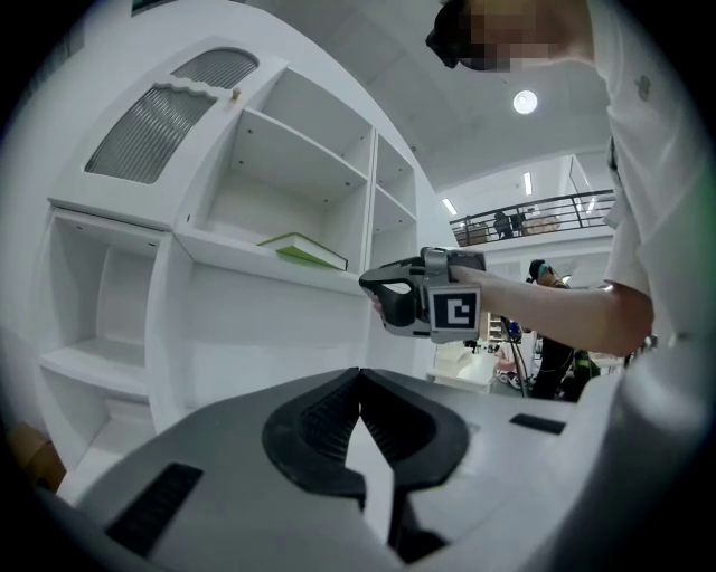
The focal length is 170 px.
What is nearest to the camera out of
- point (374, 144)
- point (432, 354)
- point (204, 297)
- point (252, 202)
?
point (204, 297)

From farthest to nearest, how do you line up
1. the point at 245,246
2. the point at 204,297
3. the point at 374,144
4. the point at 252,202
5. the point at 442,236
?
the point at 442,236 > the point at 374,144 > the point at 252,202 > the point at 204,297 > the point at 245,246

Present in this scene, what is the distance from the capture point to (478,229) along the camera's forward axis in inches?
158.71

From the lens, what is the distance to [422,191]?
1346mm

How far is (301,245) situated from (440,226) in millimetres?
1696

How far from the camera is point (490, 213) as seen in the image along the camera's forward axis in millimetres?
3931

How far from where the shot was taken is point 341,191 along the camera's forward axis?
0.54 m

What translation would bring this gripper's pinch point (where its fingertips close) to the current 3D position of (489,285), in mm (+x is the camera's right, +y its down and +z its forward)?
(146, -54, 61)

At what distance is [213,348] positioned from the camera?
378 mm

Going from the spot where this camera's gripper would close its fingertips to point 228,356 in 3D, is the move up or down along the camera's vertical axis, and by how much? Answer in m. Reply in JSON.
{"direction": "down", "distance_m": 0.157}

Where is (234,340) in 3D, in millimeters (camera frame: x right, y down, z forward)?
(-369, 162, 422)

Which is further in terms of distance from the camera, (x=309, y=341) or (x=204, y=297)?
(x=309, y=341)

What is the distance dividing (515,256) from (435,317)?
5.02m

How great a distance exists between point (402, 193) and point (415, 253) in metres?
0.34

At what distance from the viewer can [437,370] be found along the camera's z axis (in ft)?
3.96

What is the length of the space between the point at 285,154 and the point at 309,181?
0.12 metres

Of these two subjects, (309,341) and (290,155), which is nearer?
(290,155)

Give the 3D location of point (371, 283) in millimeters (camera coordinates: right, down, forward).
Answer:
(20, -4, 256)

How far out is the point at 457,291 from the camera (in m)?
0.15

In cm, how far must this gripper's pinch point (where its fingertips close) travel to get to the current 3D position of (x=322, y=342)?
56.1

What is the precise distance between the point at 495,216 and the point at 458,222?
1106mm

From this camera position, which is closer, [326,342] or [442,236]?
[326,342]

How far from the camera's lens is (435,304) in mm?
168

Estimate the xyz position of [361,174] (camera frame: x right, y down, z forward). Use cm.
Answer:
(0.9, -33.9, 46.0)

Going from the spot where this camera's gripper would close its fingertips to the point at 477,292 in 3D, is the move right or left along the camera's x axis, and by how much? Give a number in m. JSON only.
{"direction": "right", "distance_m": 0.106}

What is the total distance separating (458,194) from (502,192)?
140.1 cm

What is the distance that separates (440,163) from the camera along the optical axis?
390.3 centimetres
